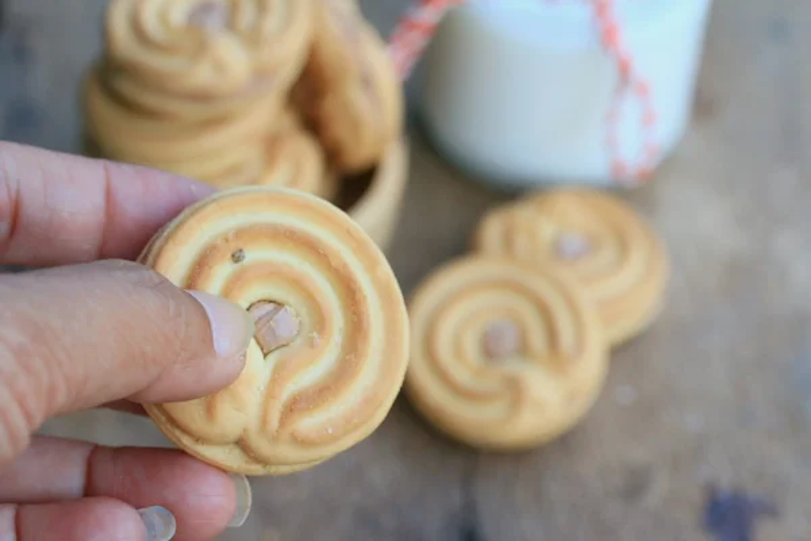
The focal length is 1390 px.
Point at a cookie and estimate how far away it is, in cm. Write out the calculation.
Location: (295, 336)
Edges: (268, 190), (306, 468)
Span in pixels = √((306 - 268)² + (468 - 190)²) = 281 px
Real span ≈ 4.9 cm
Depth = focal length × real span / span in pixels = 1390 × 4.9 / 281 = 24.2 cm
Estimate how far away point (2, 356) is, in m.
0.200
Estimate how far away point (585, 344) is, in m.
0.345
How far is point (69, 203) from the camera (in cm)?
27.9
